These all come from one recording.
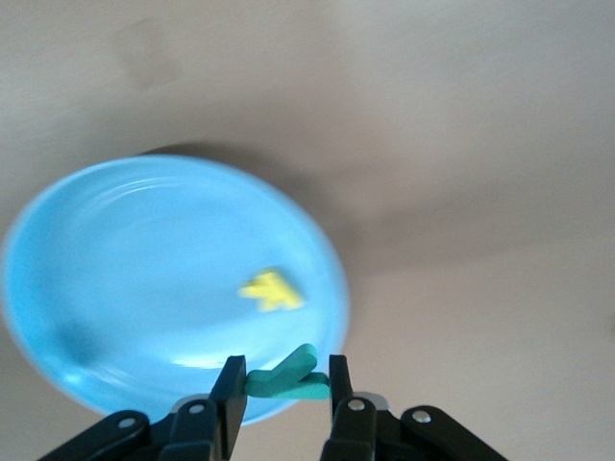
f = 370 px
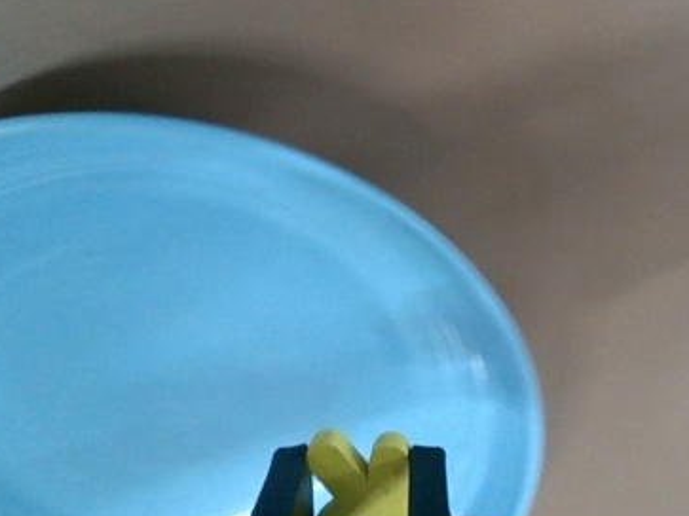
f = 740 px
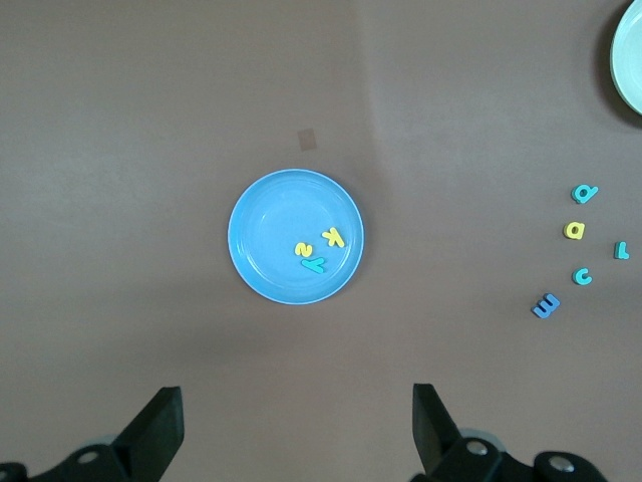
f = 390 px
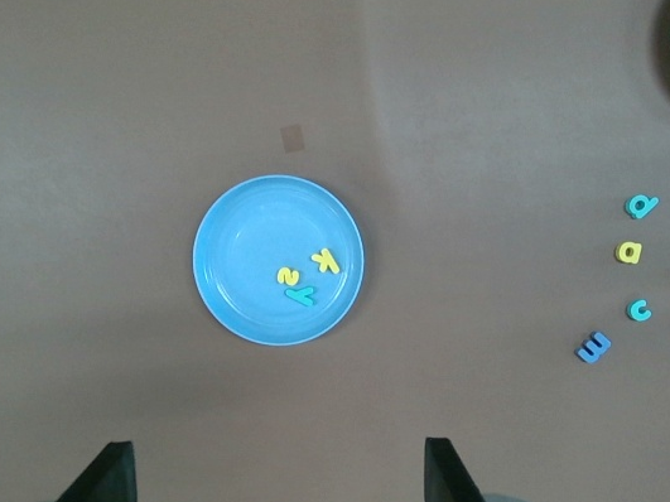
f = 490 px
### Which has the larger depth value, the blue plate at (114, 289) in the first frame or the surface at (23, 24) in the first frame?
the blue plate at (114, 289) in the first frame

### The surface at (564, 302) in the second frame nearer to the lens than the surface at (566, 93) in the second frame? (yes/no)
no

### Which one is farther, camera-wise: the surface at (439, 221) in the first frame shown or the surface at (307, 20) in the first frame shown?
the surface at (439, 221) in the first frame shown

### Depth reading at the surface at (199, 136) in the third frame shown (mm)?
573 mm

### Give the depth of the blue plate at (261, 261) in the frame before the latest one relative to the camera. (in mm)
585 mm

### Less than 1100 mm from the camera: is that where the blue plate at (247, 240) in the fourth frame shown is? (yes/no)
yes

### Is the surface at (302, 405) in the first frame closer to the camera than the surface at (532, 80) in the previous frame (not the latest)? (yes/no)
yes

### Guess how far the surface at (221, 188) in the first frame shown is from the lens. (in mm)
205 mm

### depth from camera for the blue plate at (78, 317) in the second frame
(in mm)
186 mm

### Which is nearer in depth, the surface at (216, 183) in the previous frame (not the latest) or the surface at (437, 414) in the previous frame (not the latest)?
the surface at (437, 414) in the previous frame (not the latest)

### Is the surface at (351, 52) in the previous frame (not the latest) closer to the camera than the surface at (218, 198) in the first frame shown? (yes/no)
no

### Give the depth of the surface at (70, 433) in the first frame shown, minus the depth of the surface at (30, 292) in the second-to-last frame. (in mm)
-317 mm

